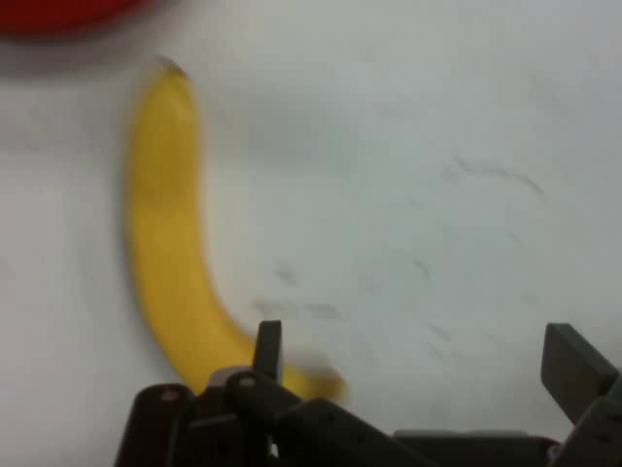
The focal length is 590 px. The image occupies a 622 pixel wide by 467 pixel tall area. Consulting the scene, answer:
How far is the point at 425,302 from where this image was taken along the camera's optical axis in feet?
1.142

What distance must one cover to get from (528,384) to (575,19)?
0.701 ft

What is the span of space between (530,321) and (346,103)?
169 mm

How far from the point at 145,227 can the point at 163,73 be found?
0.272 feet

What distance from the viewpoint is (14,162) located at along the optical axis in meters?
0.325

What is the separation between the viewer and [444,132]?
0.335m

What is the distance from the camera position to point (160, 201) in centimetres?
31.4

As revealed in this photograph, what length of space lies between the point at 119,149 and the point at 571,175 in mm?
258

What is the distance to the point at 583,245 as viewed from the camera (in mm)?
349

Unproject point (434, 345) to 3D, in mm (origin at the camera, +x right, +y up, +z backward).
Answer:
(74, -68, -352)

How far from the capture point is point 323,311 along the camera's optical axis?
34.5 centimetres

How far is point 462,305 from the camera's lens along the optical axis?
35.0cm

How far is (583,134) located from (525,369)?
0.142m

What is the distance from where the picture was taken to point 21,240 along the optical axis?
331mm

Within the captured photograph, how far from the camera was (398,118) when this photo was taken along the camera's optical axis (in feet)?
1.092

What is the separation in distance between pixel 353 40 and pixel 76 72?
0.497 ft

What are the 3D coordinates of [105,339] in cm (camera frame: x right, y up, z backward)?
(-11.8, -6.1, -34.0)

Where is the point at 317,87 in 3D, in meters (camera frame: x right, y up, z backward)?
(0.003, 0.081, -0.328)
